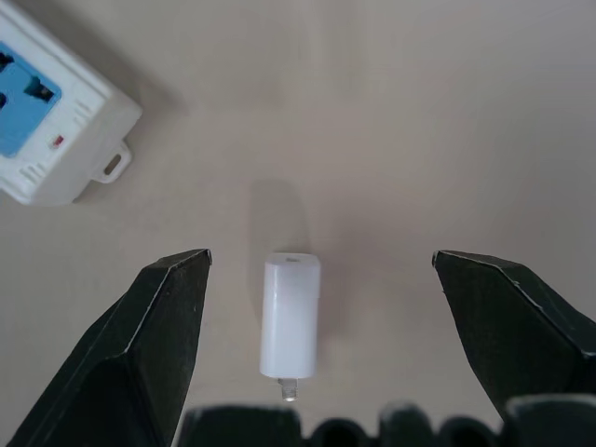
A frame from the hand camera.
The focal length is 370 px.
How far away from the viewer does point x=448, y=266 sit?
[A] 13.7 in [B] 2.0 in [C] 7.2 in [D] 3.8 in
[D] 3.8 in

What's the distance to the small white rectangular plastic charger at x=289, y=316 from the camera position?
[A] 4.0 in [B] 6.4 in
[B] 6.4 in

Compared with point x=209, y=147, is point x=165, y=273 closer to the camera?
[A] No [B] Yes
[B] Yes

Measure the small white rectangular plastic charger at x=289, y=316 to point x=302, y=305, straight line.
0.3 in

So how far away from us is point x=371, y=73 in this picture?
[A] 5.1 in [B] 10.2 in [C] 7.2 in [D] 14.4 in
[C] 7.2 in

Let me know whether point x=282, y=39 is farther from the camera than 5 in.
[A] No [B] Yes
[B] Yes

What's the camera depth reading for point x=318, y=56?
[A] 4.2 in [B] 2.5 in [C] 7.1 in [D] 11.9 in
[C] 7.1 in

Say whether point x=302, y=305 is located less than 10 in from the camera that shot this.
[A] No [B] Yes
[B] Yes

